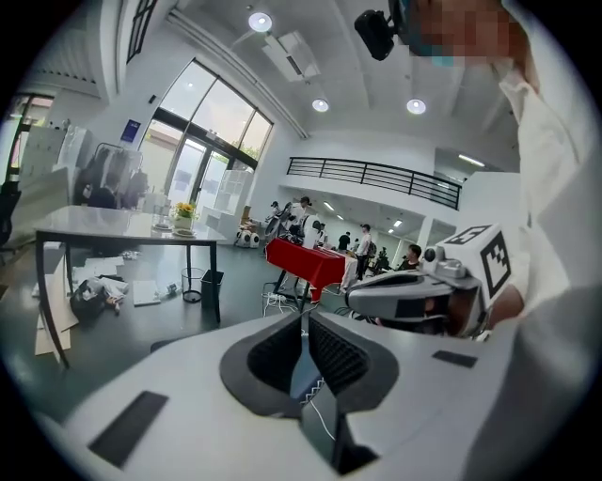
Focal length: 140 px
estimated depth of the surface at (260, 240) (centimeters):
461
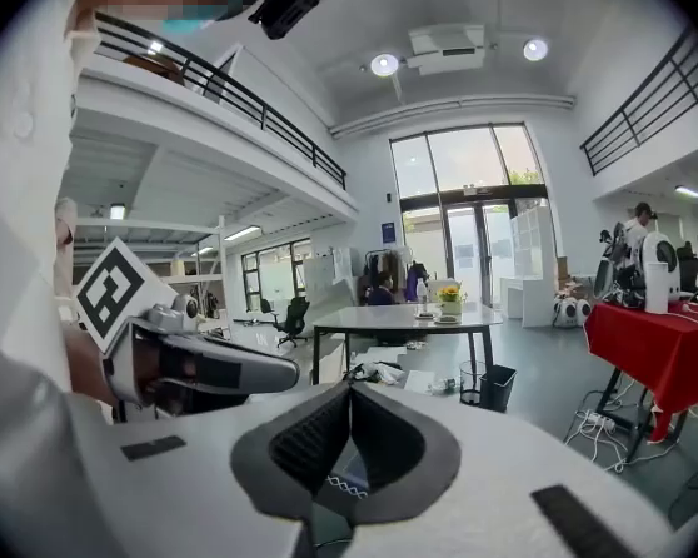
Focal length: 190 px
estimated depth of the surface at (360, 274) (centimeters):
434
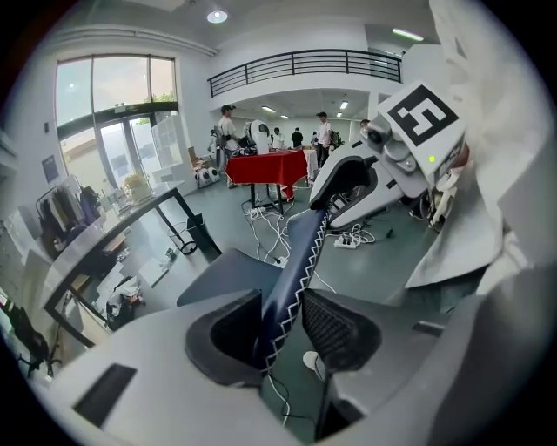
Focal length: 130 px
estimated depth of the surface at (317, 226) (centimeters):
15
